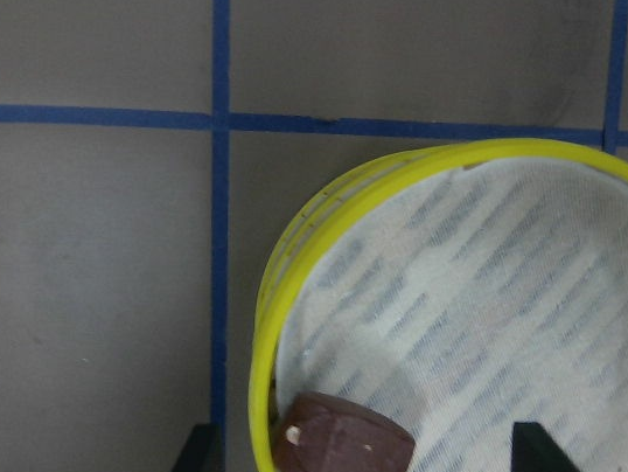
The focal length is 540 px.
Need the closer of the bun at column 341, row 448 and point column 211, row 104 to the camera.
the bun at column 341, row 448
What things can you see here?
There is a round yellow-rimmed container lined with pale striped material, a dark brown object inside it, a tiled surface with blue lines, and dark gripper tips at the bottom edge.
Who is nearer to the camera, point column 525, row 265 or point column 293, row 66?
point column 525, row 265
So how far away from us is point column 591, row 450 in this picture? Report lengths in metres.
~0.273 m
Checking: how far is point column 180, row 186 from my camera right now? Report lengths in metres.
~0.327 m
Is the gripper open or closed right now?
The gripper looks open, with its two dark tips far apart.
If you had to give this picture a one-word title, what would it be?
Container
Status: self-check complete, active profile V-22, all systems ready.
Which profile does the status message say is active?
The active profile is V-22.
